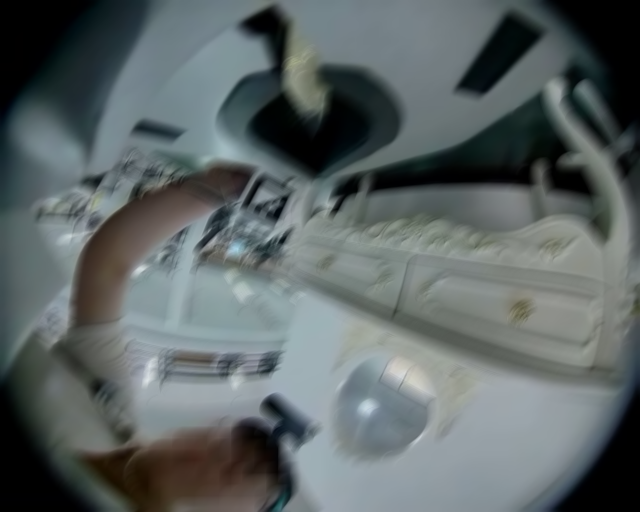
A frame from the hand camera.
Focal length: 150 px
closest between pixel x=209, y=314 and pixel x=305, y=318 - Pixel x=305, y=318
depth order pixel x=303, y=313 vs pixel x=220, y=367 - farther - Pixel x=220, y=367
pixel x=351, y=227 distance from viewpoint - 0.39 metres
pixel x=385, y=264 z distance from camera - 0.31 metres
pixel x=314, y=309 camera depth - 0.95 metres
